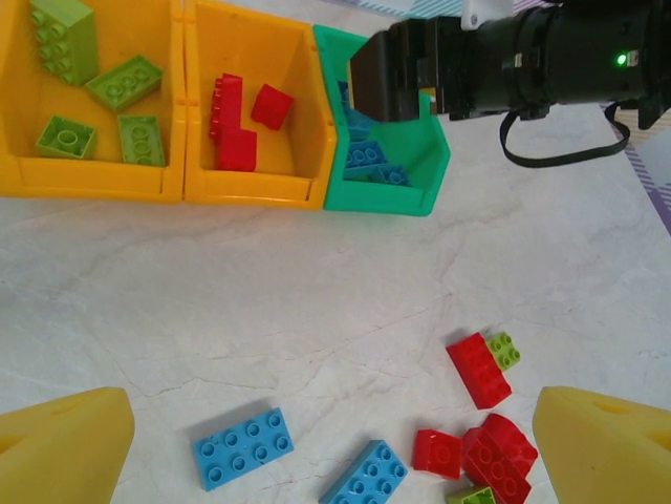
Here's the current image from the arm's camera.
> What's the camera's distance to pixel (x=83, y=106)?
Pixel (x=83, y=106) is at a depth of 35.4 cm.
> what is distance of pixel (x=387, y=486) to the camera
In camera coordinates, pixel (x=387, y=486) has a depth of 30.5 cm.
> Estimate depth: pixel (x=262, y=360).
The depth of pixel (x=262, y=360) is 32.8 cm.
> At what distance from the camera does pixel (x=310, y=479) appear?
Pixel (x=310, y=479) lies at roughly 30.5 cm from the camera.
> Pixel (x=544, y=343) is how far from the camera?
Measured from the camera, pixel (x=544, y=343) is 45.2 cm away.
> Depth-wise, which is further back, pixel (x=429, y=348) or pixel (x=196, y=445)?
Of pixel (x=429, y=348) and pixel (x=196, y=445), the more distant from the viewpoint is pixel (x=429, y=348).
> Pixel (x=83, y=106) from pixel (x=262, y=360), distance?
From pixel (x=83, y=106) to pixel (x=262, y=360) it is 26.8 cm.
